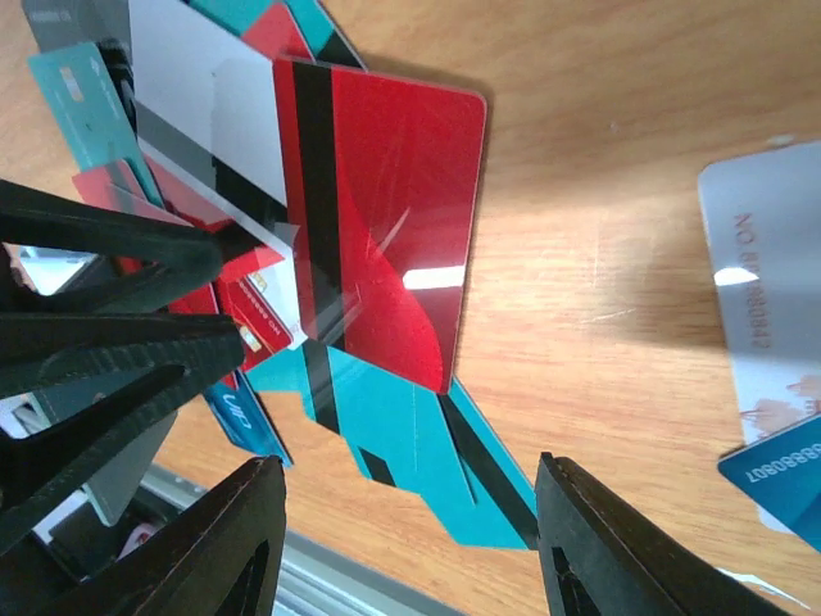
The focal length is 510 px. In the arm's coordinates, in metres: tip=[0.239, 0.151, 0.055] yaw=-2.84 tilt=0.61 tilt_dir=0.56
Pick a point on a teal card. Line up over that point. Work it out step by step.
Teal card: pixel (72, 77)
Where the gripper would land: (516, 349)
Gap right in the picture ~ -0.164 m
Gap up in the picture ~ 0.051 m
Picture right, in the arm's axes = (cos(yaw), sin(yaw)) = (cos(-2.84), sin(-2.84)) = (-0.955, -0.297)
Picture up, in the arm's axes = (-sin(yaw), cos(yaw)) = (0.297, -0.955)
Move = gap right * picture right + gap up * picture up = -0.164 * (-0.955, -0.297) + 0.051 * (0.297, -0.955) = (0.172, 0.000) m
Target = tip + move = (0.239, 0.151) + (0.172, 0.000) = (0.411, 0.151) m
Distance to move = sqrt(0.172**2 + 0.000**2) = 0.172 m
Lined up already (within 0.02 m)? 0.172 >= 0.02, so no
